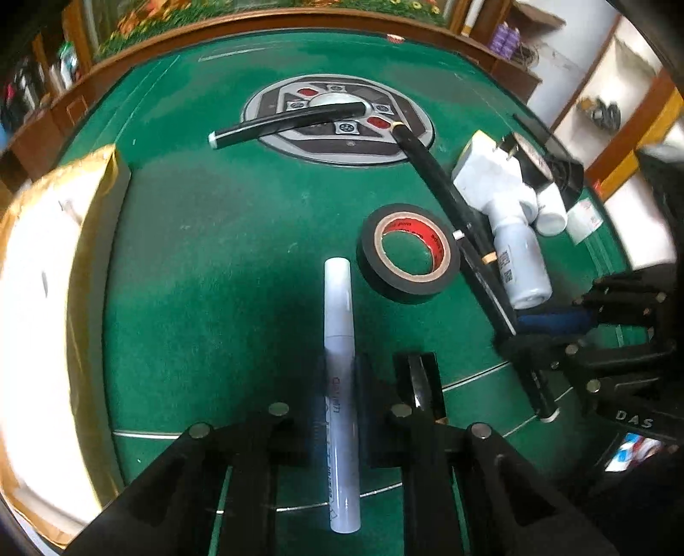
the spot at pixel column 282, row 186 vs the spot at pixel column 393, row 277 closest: The spot at pixel column 393, row 277.
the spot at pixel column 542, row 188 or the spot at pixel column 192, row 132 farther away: The spot at pixel column 192, row 132.
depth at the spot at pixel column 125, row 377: 108 mm.
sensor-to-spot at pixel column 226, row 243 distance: 147 mm.
